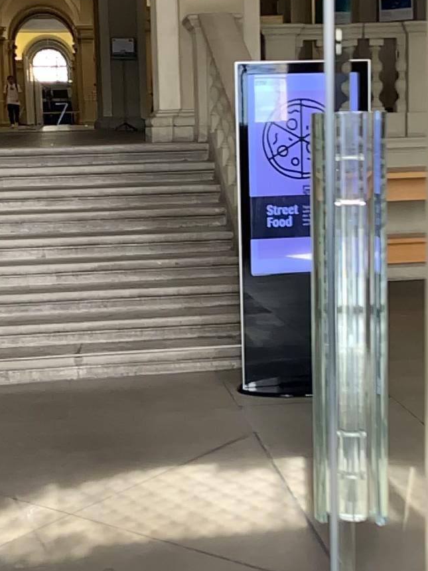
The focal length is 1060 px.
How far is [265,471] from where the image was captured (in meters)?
4.59

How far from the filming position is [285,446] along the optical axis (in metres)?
4.95

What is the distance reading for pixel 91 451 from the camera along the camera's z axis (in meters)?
4.87

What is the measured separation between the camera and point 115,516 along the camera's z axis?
4.12 m
